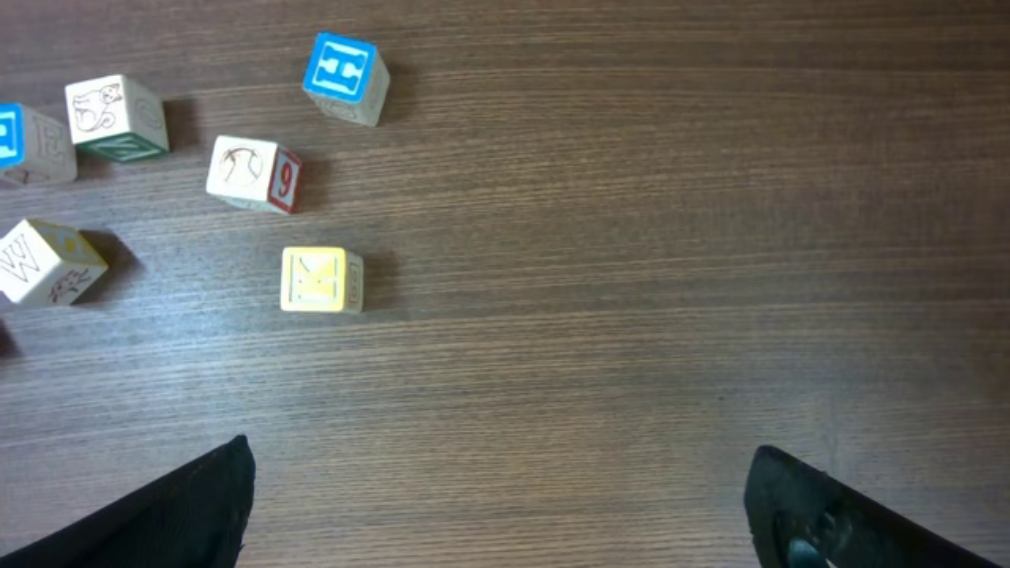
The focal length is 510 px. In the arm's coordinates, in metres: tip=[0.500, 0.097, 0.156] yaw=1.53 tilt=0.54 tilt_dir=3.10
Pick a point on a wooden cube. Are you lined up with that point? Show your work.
Wooden cube: pixel (114, 108)
Where the gripper would land: (500, 387)
Offset right in the picture ≈ -0.191 m
Offset up in the picture ≈ 0.135 m
Picture right, in the arm's axes = (cos(yaw), sin(yaw)) = (cos(1.53), sin(1.53)) = (0.041, 0.999)
Picture up, in the arm's axes = (-sin(yaw), cos(yaw)) = (-0.999, 0.041)
Move = offset right × picture right + offset up × picture up = -0.191 × (0.041, 0.999) + 0.135 × (-0.999, 0.041) = (-0.143, -0.185) m
Target = tip + move = (0.500, 0.097) + (-0.143, -0.185) = (0.357, -0.088) m
Length of the move = √((-0.143)² + (-0.185)²) = 0.234 m
Lined up (within 0.02 m)? 0.234 ≥ 0.02, so no
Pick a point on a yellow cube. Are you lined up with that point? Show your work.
Yellow cube: pixel (324, 269)
Where the gripper would land: (500, 387)
Offset right in the picture ≈ -0.082 m
Offset up in the picture ≈ 0.056 m
Picture right, in the arm's axes = (cos(yaw), sin(yaw)) = (cos(1.53), sin(1.53)) = (0.041, 0.999)
Picture up, in the arm's axes = (-sin(yaw), cos(yaw)) = (-0.999, 0.041)
Move = offset right × picture right + offset up × picture up = -0.082 × (0.041, 0.999) + 0.056 × (-0.999, 0.041) = (-0.059, -0.080) m
Target = tip + move = (0.500, 0.097) + (-0.059, -0.080) = (0.441, 0.017) m
Length of the move = √((-0.059)² + (-0.080)²) = 0.099 m
Lined up (within 0.02 m)? 0.099 ≥ 0.02, so no
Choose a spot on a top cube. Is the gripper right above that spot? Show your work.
Top cube: pixel (344, 84)
Where the gripper would land: (500, 387)
Offset right in the picture ≈ -0.077 m
Offset up in the picture ≈ 0.146 m
Picture right, in the arm's axes = (cos(yaw), sin(yaw)) = (cos(1.53), sin(1.53)) = (0.041, 0.999)
Picture up, in the arm's axes = (-sin(yaw), cos(yaw)) = (-0.999, 0.041)
Move = offset right × picture right + offset up × picture up = -0.077 × (0.041, 0.999) + 0.146 × (-0.999, 0.041) = (-0.149, -0.071) m
Target = tip + move = (0.500, 0.097) + (-0.149, -0.071) = (0.351, 0.026) m
Length of the move = √((-0.149)² + (-0.071)²) = 0.165 m
Lined up (within 0.02 m)? 0.165 ≥ 0.02, so no
